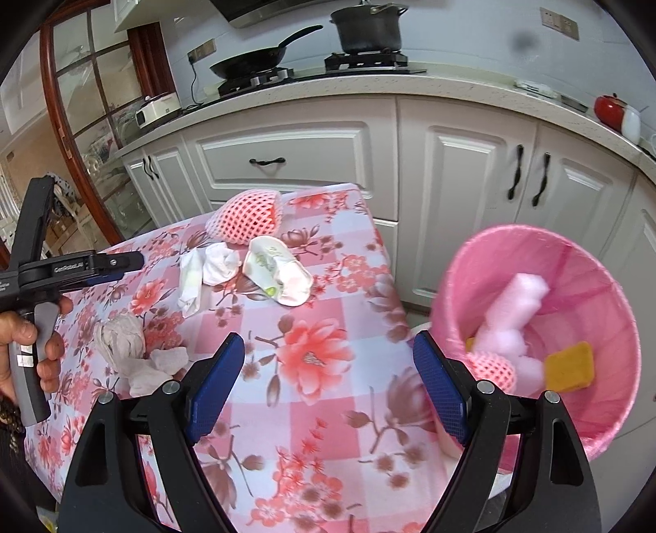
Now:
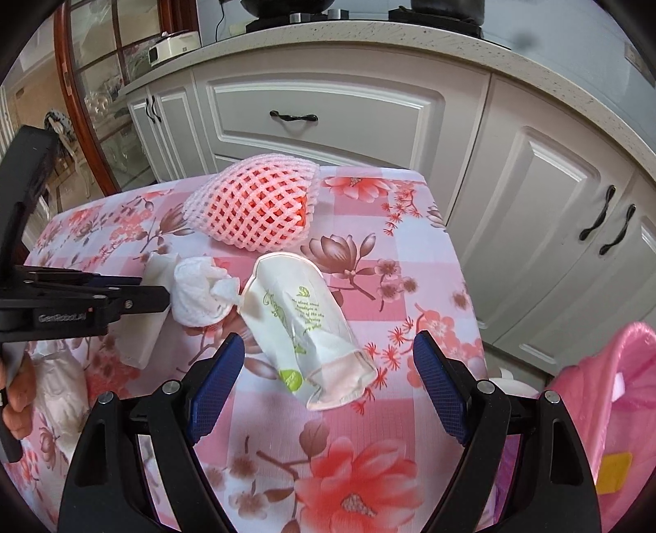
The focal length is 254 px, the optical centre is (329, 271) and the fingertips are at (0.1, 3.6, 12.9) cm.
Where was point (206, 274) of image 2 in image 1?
[222, 250]
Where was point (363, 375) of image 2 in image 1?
[305, 281]
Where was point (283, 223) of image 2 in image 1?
[262, 223]
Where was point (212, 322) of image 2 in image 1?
[227, 279]
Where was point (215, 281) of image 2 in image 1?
[227, 255]
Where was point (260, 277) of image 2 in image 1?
[252, 249]
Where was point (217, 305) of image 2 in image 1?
[228, 271]
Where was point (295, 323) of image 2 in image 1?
[268, 257]
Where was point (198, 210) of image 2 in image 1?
[215, 225]
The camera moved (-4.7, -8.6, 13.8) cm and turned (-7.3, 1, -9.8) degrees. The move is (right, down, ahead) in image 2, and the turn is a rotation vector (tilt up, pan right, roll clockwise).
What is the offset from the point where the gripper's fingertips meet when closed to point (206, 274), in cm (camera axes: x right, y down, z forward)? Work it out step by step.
Same point in image 1: (222, 250)
Lens distortion: small
With the camera's turn undone = (222, 250) rotated by (7.3, -1, 9.8) degrees = (222, 198)
Disparity in y = 198 - 274 = -76 px
Pixels from centre = 198 - 271 = -73 px
Depth = (focal length * move down - pixels from centre * move ahead) / disparity = (254 * (-8.6) - (-73) * 13.8) / (-76) = (-2184.4 - (-1007.4)) / (-76) = -1177 / (-76) = 15.5 cm
Right of the camera: about -8.3 cm
Down from the camera: about 0.2 cm
Offset = (right, down, depth) - fingertips = (-8.3, 0.2, 15.5) - (0.1, 3.6, 12.9) = (-8.4, -3.4, 2.6) cm
Would closing now pinch that exact spot? no
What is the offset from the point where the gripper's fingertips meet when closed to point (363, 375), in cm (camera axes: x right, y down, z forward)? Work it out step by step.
Same point in image 1: (305, 281)
Lens distortion: small
With the camera's turn undone = (305, 281) rotated by (7.3, -1, 9.8) degrees = (302, 244)
Disparity in y = 244 - 375 = -131 px
Pixels from centre = 244 - 271 = -27 px
Depth = (focal length * move down - pixels from centre * move ahead) / disparity = (254 * (-8.6) - (-27) * 13.8) / (-131) = (-2184.4 - (-372.6)) / (-131) = -1811.8 / (-131) = 13.8 cm
Right of the camera: about 1.9 cm
Down from the camera: about 6.1 cm
Offset = (right, down, depth) - fingertips = (1.9, 6.1, 13.8) - (0.1, 3.6, 12.9) = (1.8, 2.5, 0.9) cm
Would closing now pinch that exact spot? no
